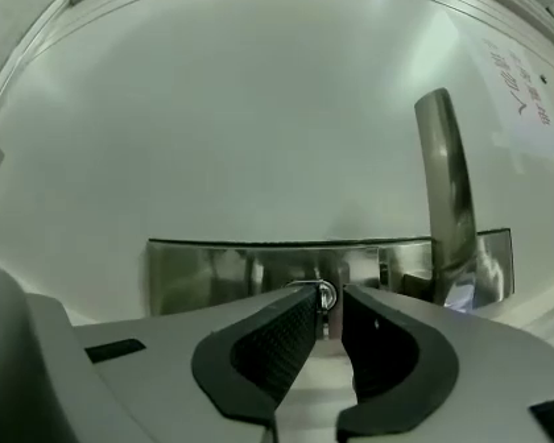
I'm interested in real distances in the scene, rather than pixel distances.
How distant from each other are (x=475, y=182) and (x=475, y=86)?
0.453ft

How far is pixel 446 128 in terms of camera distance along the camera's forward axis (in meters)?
0.073

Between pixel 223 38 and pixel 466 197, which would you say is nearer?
pixel 466 197

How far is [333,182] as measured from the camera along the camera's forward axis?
137mm

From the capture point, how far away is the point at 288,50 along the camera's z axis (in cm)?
15.7

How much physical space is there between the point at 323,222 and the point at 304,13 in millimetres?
251

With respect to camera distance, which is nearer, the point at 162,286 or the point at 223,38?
the point at 162,286

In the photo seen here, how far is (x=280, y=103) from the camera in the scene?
0.150 metres

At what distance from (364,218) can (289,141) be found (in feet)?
0.266

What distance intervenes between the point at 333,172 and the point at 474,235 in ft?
0.327

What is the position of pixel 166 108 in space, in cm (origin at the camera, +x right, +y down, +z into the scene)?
(-10.8, -10.0, 16.3)

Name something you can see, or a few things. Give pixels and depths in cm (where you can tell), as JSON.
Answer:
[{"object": "small silver key", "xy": [325, 298]}, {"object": "plate", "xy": [214, 269], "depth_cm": 13.7}]

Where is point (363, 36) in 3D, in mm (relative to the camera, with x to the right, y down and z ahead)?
(87, -207, 150)

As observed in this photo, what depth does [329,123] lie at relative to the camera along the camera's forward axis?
0.143 m

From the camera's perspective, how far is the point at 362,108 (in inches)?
5.57

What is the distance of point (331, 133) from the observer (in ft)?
0.466

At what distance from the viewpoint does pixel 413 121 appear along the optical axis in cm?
13.5

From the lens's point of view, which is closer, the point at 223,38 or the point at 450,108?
the point at 450,108
